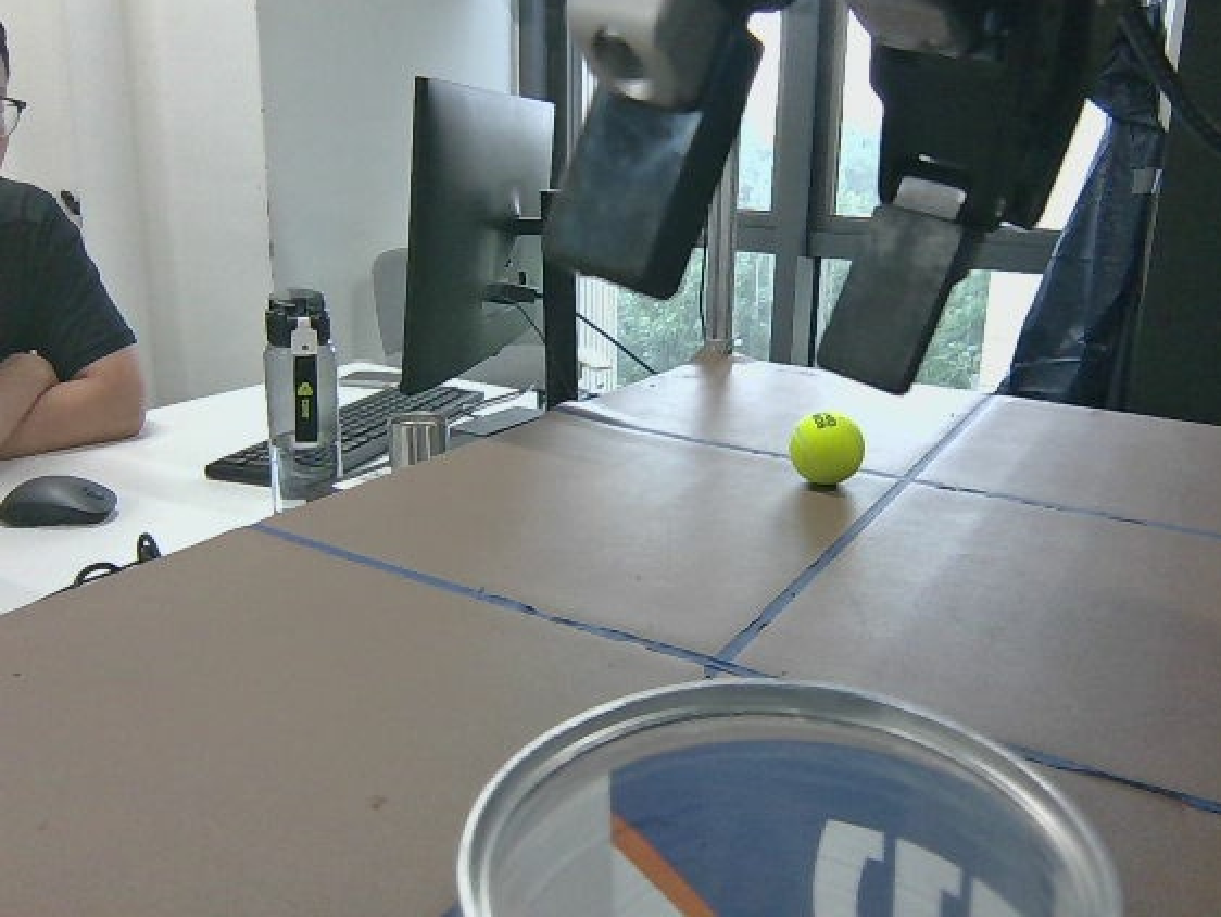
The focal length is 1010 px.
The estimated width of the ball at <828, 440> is 2.6 in.
